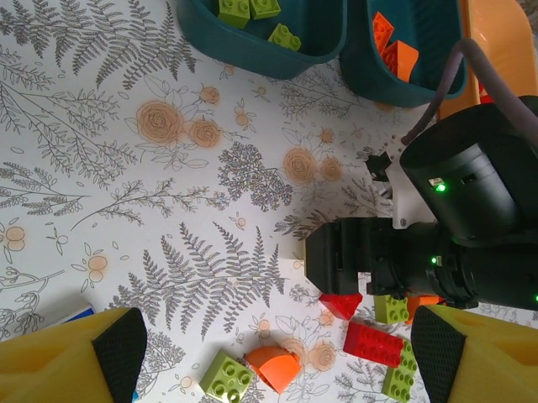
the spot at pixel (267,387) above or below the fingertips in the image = below
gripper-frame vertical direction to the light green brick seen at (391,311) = down
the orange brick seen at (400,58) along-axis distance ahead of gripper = 370 millimetres
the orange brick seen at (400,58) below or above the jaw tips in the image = above
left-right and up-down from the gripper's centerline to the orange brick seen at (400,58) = 156 millimetres to the right, 57 millimetres up
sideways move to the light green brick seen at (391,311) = 129 millimetres to the right
